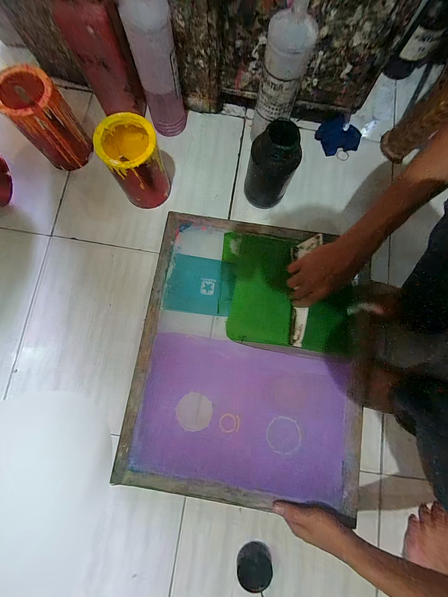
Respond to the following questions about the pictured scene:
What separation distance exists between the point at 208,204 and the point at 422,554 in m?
0.84

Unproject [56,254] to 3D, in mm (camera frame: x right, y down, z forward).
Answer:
(-382, -101, 487)

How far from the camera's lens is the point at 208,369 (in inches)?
16.96

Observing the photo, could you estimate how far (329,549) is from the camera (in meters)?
0.35

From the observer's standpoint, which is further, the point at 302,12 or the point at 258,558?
the point at 258,558

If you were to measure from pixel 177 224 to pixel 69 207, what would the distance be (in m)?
0.27

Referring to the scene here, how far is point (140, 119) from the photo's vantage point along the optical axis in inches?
15.35

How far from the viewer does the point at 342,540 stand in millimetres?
340

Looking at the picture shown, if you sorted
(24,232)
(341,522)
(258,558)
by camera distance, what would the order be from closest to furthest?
(341,522) → (258,558) → (24,232)

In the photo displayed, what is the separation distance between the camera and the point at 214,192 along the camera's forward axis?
21.93 inches

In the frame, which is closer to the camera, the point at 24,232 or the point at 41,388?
the point at 41,388

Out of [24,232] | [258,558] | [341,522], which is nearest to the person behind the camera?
[341,522]

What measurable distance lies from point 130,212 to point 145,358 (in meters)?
0.34

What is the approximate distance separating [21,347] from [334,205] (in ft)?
2.61

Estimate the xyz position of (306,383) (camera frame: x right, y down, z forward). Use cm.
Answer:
(16.4, 17.0, 42.6)

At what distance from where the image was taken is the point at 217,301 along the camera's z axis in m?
0.45

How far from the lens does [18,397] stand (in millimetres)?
428

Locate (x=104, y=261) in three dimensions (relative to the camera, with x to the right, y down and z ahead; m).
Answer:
(-0.278, -0.086, 0.496)

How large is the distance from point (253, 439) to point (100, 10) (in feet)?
2.60

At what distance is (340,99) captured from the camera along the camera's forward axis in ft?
1.58

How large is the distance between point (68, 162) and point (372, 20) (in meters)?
0.64

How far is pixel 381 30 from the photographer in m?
0.37

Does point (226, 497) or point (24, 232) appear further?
point (24, 232)
